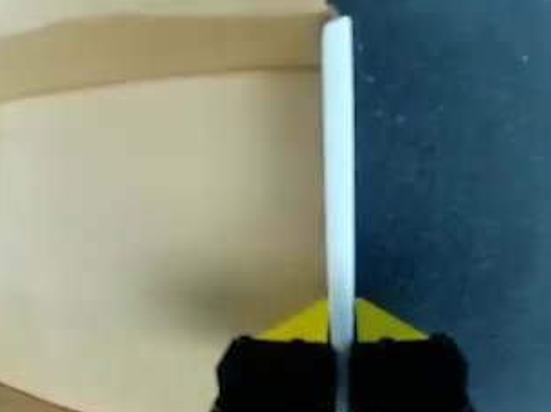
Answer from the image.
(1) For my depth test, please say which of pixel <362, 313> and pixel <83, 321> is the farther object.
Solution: pixel <83, 321>
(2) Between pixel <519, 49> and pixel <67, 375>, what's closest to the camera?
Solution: pixel <519, 49>
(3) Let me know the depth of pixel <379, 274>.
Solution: 11.1 cm
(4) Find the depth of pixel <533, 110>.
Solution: 9.5 cm
